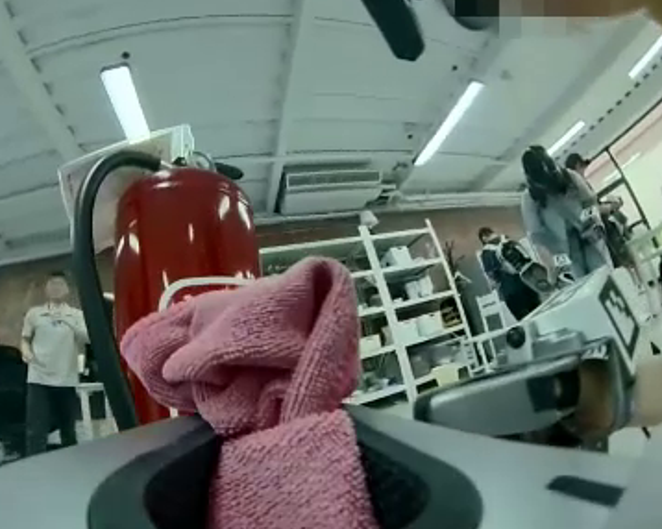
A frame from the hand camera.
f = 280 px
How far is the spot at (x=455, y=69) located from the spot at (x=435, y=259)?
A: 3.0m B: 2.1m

B

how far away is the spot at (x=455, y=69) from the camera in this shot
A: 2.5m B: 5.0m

A

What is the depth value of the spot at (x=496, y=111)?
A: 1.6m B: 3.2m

B

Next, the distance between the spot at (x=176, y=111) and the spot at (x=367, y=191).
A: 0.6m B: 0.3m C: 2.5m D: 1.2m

C

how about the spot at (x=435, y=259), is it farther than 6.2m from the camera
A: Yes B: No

B

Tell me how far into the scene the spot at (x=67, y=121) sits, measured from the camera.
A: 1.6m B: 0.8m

A

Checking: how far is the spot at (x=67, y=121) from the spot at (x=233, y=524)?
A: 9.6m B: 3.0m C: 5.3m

B

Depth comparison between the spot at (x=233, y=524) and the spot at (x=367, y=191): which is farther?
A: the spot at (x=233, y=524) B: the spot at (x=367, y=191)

B

